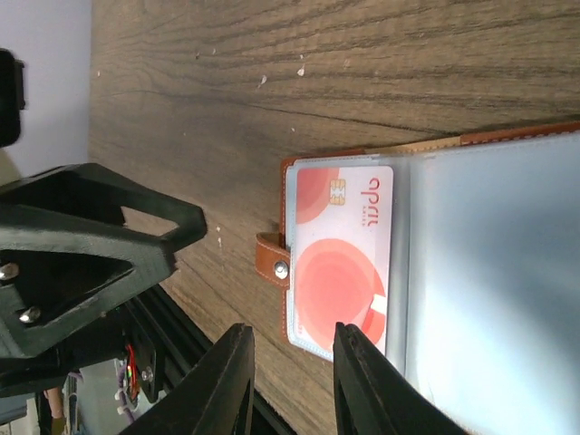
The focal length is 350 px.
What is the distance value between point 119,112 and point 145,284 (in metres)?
0.36

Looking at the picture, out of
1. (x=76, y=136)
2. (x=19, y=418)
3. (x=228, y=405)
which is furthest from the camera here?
(x=19, y=418)

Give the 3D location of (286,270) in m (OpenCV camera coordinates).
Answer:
(-0.001, 0.028, 0.186)

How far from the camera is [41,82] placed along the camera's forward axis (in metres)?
0.54

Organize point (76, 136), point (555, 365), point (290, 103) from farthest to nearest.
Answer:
1. point (76, 136)
2. point (290, 103)
3. point (555, 365)

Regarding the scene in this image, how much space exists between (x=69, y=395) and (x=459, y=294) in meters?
0.90

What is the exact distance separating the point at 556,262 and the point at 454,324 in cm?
3.8

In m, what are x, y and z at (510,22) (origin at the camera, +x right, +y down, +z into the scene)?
(0.073, -0.064, 0.114)

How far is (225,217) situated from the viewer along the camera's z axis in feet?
0.83

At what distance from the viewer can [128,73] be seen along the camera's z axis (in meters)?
0.40

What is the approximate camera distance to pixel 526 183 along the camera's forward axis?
0.344 ft

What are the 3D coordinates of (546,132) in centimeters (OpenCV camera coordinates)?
(7.8, -2.6, 10.6)

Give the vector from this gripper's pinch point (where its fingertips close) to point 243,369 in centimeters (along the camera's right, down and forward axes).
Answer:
(-1.3, 0.3, -0.9)

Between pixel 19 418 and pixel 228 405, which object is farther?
pixel 19 418

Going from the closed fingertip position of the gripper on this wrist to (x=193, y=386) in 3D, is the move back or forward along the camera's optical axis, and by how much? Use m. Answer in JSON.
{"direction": "back", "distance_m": 0.034}

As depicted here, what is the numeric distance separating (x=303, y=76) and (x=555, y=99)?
0.382ft

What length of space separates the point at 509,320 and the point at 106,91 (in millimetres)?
521

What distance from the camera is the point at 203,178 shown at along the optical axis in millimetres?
276

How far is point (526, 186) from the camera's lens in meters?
0.10

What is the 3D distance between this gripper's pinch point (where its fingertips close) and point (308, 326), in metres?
0.08

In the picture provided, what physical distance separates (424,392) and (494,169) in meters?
0.09

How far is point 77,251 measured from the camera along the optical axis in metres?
0.14

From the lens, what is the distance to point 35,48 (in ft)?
1.73

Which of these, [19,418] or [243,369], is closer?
[243,369]

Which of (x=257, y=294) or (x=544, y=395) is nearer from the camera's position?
(x=544, y=395)

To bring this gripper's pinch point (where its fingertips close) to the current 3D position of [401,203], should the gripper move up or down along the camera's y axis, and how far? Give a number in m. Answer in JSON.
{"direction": "up", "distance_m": 0.040}

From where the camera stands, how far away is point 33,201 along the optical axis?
16.3cm
